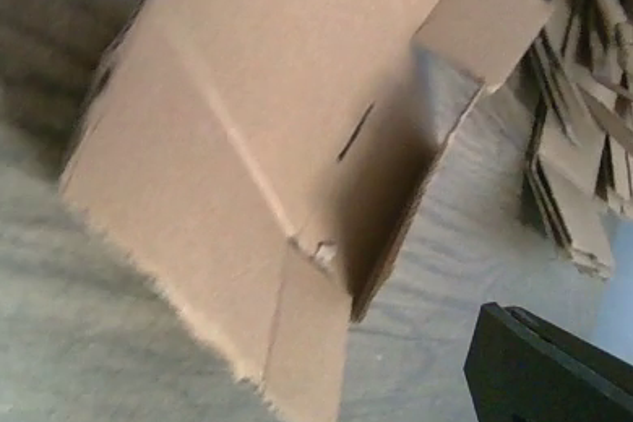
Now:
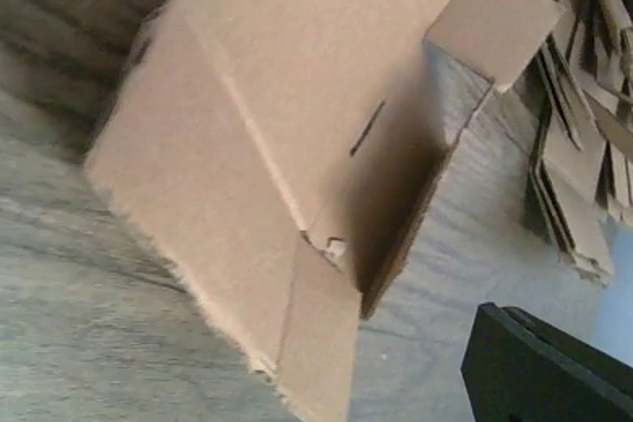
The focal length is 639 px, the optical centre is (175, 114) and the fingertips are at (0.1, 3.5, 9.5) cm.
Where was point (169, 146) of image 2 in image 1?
[147, 161]
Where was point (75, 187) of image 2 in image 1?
[55, 204]
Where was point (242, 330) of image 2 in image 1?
[227, 340]
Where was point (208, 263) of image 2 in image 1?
[190, 275]
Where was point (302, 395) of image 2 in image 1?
[290, 401]
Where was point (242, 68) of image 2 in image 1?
[224, 79]
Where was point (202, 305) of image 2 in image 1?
[185, 317]
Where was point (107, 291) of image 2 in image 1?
[92, 304]
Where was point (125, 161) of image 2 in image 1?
[102, 178]
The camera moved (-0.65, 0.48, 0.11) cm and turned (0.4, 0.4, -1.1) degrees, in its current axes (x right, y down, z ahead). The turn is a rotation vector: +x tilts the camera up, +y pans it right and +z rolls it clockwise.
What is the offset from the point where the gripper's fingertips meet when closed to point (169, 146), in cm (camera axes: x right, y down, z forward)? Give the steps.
Match in image 1: (147, 161)
Lens distortion: small
With the camera's turn undone = (147, 161) rotated by (-0.4, -0.4, 1.1) degrees = (142, 165)
Parallax in x = 142 - 169 = -27 px
Pixels from centre = 142 - 175 = -33 px
Depth = (focal length · move right - pixels from centre · move ahead) / parallax = (639 · (-0.65) - (-33) · 0.11) / (-27) = (-415.35 - (-3.63)) / (-27) = -411.72 / (-27) = 15.2 cm
Right of the camera = (x - centre x) · depth / focal length = (169 - 175) · 15.2 / 639 = -0.1 cm
Down from the camera = (y - centre y) · depth / focal length = (146 - 114) · 15.2 / 639 = 0.8 cm
From the fingertips = (right, down, depth) - fingertips = (-0.1, 0.8, 15.2) - (0.1, 3.5, 9.5) = (-0.2, -2.7, 5.7) cm
Between the fingers? no
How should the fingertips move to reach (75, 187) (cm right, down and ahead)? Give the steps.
Match in image 1: (55, 204)
Lens distortion: small
With the camera's turn undone = (55, 204) rotated by (-0.4, -0.4, 1.1) degrees = (48, 206)
Parallax in x = 48 - 75 = -27 px
Pixels from centre = 48 - 175 = -127 px
Depth = (focal length · move right - pixels from centre · move ahead) / parallax = (639 · (-0.65) - (-127) · 0.11) / (-27) = (-415.35 - (-13.97)) / (-27) = -401.38 / (-27) = 14.9 cm
Right of the camera = (x - centre x) · depth / focal length = (75 - 175) · 14.9 / 639 = -2.3 cm
Down from the camera = (y - centre y) · depth / focal length = (187 - 114) · 14.9 / 639 = 1.7 cm
From the fingertips = (right, down, depth) - fingertips = (-2.3, 1.7, 14.9) - (0.1, 3.5, 9.5) = (-2.4, -1.8, 5.4) cm
Between the fingers? no
